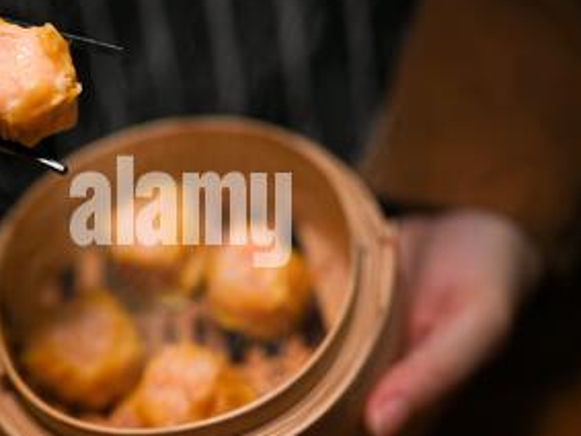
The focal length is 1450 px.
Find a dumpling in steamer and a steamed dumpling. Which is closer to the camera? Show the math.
Dumpling in steamer: pixel (183, 389), depth ≈ 49.0 cm
Steamed dumpling: pixel (17, 79), depth ≈ 41.5 cm
Comparison: 41.5 < 49.0
Answer: steamed dumpling
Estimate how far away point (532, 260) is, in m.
0.567
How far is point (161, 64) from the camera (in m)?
0.622
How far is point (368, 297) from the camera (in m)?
0.486
